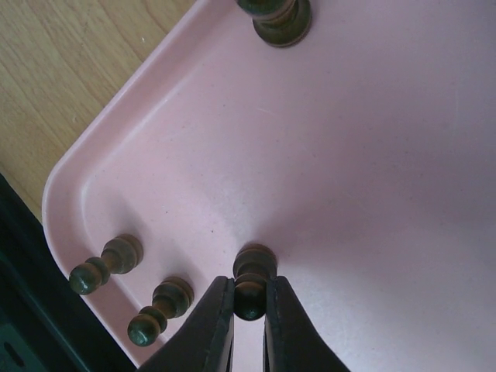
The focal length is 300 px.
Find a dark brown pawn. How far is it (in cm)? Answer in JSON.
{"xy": [173, 297], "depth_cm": 11.5}
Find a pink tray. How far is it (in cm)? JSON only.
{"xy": [339, 149], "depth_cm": 9.5}
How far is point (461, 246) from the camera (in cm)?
9.2
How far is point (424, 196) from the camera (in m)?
0.09
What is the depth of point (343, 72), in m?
0.09
